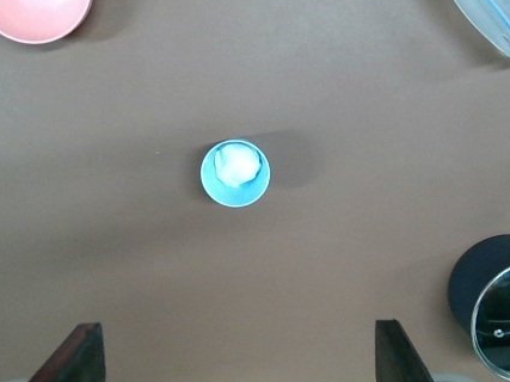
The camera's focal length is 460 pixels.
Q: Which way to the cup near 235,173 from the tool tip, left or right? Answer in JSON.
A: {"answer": "left"}
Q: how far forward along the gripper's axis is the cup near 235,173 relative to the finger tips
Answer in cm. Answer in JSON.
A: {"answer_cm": 42}
